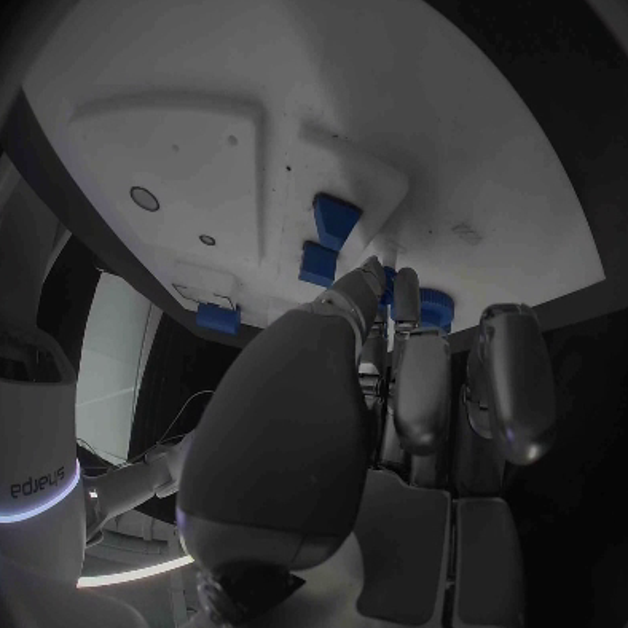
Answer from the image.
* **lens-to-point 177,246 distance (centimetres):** 15.3
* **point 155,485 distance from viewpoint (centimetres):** 40.4
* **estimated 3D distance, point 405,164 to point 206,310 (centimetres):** 26.9
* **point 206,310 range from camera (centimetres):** 27.2
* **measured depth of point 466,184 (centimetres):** 7.2
